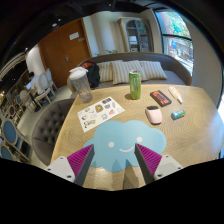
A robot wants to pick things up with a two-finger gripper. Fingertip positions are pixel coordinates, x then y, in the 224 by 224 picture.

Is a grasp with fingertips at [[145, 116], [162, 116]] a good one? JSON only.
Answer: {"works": true}

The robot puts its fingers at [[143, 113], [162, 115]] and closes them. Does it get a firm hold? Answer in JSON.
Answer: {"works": true}

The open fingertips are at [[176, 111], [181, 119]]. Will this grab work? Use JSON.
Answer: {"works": true}

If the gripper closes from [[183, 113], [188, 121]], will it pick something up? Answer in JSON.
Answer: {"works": false, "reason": "finger_hits_object"}

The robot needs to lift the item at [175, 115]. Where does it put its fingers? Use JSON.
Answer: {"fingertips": [[175, 111], [181, 119]]}

